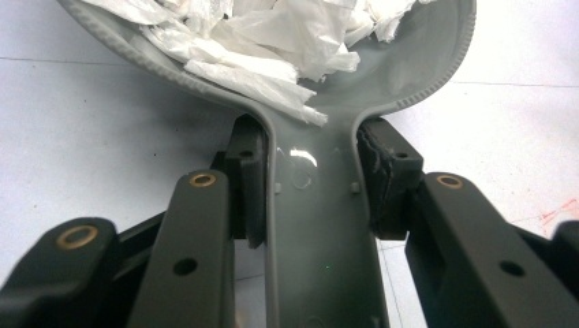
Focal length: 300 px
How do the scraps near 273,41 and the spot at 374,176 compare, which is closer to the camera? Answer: spot at 374,176
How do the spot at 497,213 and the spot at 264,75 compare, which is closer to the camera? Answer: spot at 497,213
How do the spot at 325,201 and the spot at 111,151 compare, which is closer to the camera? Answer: spot at 325,201
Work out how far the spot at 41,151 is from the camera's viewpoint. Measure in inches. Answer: 4
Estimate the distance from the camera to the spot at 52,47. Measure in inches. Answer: 5
